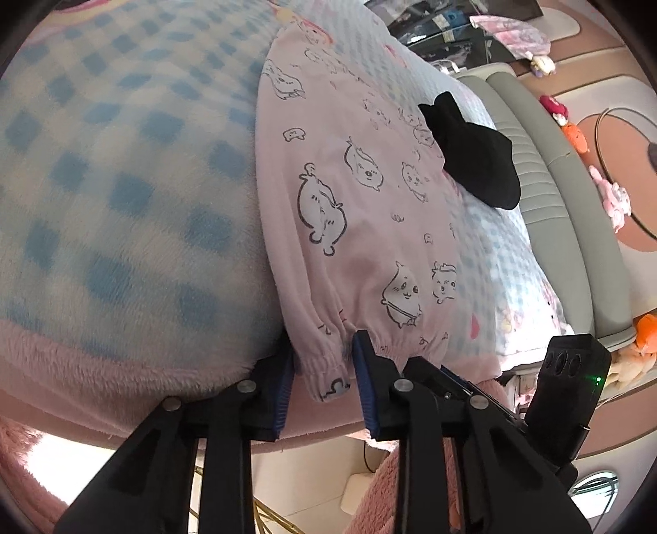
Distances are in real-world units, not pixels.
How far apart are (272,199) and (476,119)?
969mm

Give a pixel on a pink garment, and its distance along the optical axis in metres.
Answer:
(361, 213), 0.140 metres

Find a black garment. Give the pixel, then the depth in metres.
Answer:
(472, 164), 0.428 metres

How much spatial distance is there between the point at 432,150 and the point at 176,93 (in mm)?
367

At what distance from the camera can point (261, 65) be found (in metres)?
0.127

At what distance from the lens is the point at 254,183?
9.3cm

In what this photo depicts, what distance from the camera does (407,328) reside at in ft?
0.495

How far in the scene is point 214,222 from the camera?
8.0 centimetres

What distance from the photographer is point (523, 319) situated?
1.260 feet

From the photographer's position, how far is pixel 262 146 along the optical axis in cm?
9.8

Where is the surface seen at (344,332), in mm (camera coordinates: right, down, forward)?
(10, 26, 110)

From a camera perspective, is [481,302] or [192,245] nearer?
[192,245]

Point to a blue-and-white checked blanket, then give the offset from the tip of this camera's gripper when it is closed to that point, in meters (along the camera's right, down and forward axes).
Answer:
[123, 184], offset (-0.064, -0.063, -0.071)

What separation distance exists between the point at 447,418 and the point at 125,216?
11.9 centimetres

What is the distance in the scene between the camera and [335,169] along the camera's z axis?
5.30 inches

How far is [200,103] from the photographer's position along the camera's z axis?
8.5 centimetres

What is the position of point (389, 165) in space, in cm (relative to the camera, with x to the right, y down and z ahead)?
(5.6, -9.0, 19.5)

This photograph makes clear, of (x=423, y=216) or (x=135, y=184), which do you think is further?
(x=423, y=216)

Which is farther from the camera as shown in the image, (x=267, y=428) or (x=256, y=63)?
(x=256, y=63)

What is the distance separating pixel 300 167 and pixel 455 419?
12.1 cm
